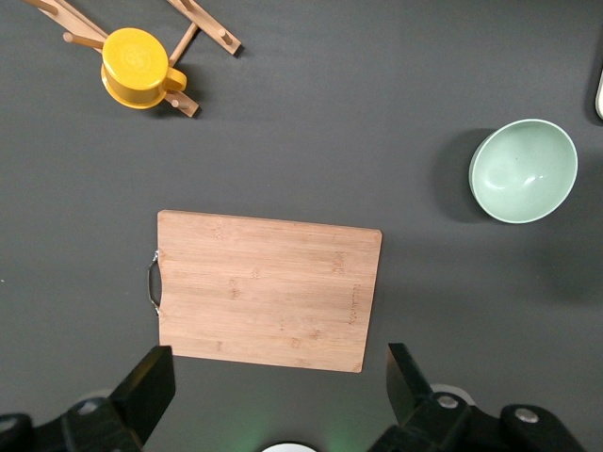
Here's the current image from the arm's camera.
Seen from the camera, the wooden cutting board lies at a depth of 0.566 metres.
The direct distance between the wooden cutting board at x=275, y=292 and the mint-green bowl at x=524, y=167 works out to 0.404 metres.
The mint-green bowl sits 0.511 metres from the camera.
